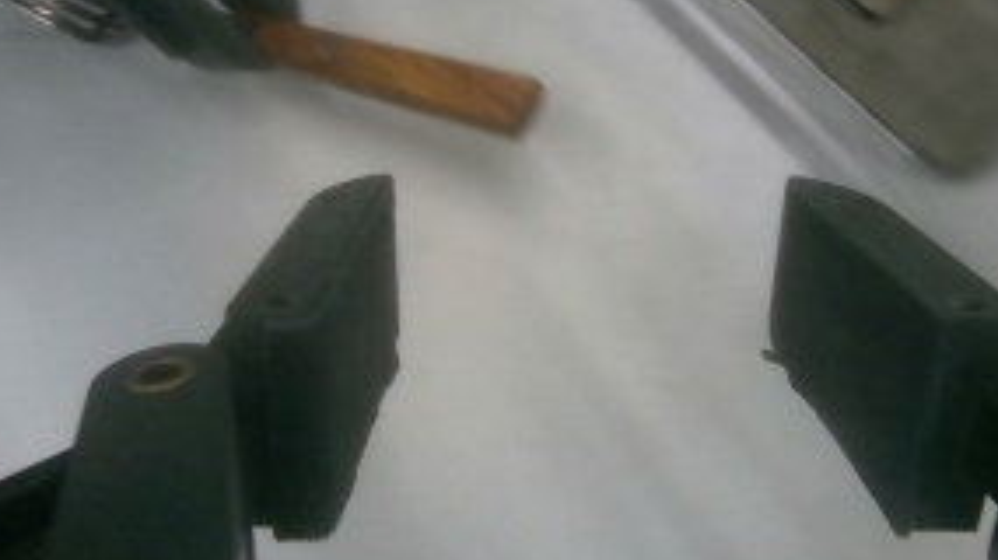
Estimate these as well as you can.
Please work out how wide the knife handle at (474, 96) is.
Roughly 0.6 inches
